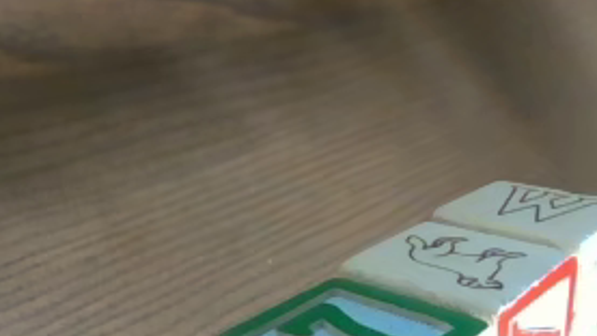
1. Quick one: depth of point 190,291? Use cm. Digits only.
22.3
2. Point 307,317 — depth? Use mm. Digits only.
105
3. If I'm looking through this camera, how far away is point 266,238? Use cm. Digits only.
25.0
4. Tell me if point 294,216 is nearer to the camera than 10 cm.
Nope
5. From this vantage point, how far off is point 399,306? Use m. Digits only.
0.108
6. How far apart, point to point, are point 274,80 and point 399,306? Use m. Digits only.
0.168
